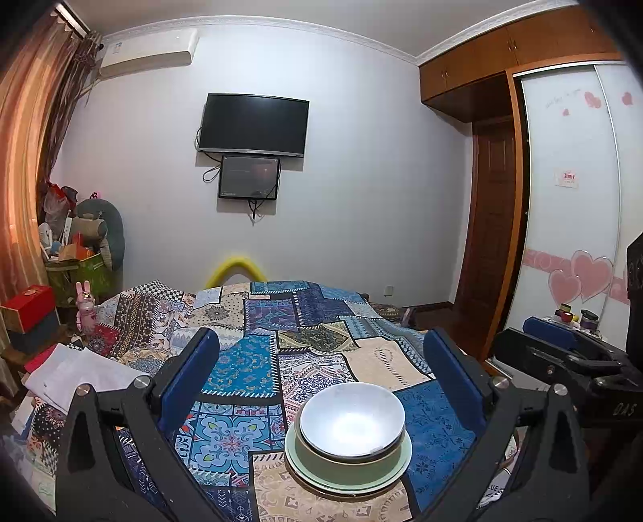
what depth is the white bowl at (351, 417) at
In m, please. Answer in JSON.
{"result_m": 0.324}
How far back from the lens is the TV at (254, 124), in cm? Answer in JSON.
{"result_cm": 142.7}
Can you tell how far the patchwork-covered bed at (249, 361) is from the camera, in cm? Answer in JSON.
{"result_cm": 54.5}
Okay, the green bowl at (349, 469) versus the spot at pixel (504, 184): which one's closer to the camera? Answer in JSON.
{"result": "green bowl at (349, 469)"}
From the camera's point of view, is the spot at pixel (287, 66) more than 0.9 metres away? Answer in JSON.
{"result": true}
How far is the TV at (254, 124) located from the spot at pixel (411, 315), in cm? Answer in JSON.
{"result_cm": 175.4}
